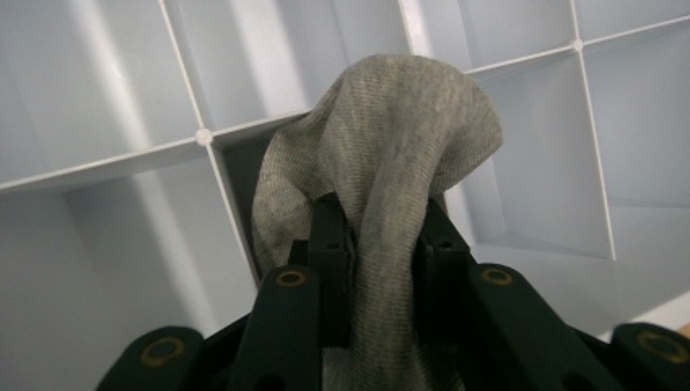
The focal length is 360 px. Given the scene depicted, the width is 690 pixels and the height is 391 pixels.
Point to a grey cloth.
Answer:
[383, 163]

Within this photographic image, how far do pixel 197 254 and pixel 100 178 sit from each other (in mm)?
44

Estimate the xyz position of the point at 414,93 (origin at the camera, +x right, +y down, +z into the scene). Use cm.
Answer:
(1.4, -2.0, 6.9)

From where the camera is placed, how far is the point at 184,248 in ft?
0.45

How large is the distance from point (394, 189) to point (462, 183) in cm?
10.3

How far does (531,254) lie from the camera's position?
0.14 meters

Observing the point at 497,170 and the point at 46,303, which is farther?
the point at 497,170

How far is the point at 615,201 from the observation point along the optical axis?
6.69 inches

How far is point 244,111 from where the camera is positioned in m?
0.14

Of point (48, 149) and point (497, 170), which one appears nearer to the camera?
point (48, 149)

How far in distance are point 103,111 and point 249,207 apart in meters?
0.06

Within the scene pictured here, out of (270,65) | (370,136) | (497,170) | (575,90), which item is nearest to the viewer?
(370,136)

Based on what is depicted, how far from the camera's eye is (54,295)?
0.13 metres

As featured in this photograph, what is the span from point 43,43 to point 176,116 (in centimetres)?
4.7

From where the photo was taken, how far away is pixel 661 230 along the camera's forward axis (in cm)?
13.5

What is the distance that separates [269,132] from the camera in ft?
0.32

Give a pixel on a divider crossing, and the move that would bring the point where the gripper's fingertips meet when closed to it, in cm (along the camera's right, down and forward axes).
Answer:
[202,137], offset (-4.3, -2.0, -2.7)

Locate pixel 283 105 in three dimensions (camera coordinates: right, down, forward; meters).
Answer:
(-0.024, -0.036, 0.141)

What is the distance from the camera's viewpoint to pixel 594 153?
0.12m
